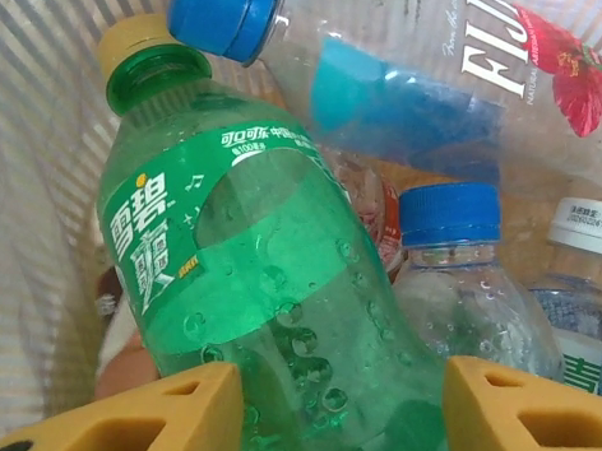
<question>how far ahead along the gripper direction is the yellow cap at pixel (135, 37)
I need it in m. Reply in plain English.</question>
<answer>About 0.074 m, forward only.</answer>
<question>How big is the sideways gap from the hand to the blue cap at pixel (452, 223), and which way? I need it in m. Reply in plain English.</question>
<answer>For the blue cap at pixel (452, 223): 0.034 m to the right.</answer>
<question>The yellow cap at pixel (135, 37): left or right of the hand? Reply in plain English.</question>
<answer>left</answer>
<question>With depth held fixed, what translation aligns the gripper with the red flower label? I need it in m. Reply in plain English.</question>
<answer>Roughly 0.077 m to the right and 0.035 m up.</answer>
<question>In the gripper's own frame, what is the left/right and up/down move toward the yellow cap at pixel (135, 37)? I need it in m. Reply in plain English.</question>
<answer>The in-plane displacement from the gripper axis to the yellow cap at pixel (135, 37) amounts to 0.057 m to the left and 0.052 m up.</answer>
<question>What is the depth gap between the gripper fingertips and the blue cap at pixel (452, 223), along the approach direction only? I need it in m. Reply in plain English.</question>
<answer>Estimated 0.062 m.</answer>
